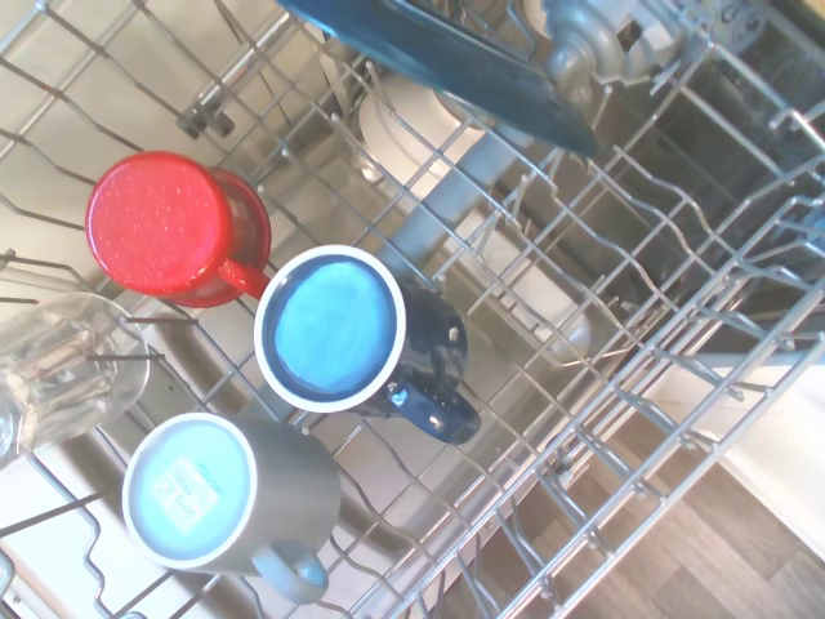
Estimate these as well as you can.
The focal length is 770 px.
(1) How wide is the red mug at (x=174, y=231), for grasping purposes? Answer in a sentence.
Solution: A grasp on the red mug at (x=174, y=231) requires a jaw opening of about 102 millimeters.
(2) How far do you reckon the red mug at (x=174, y=231) is from the dark navy mug at (x=355, y=341)? Answer in a sentence.
Solution: From the red mug at (x=174, y=231) to the dark navy mug at (x=355, y=341) it is 118 millimeters.
(3) distance camera the grey-blue mug at (x=226, y=495)
Answer in a sentence.
Solution: Relative to the camera, the grey-blue mug at (x=226, y=495) sits at a depth of 374 millimeters.
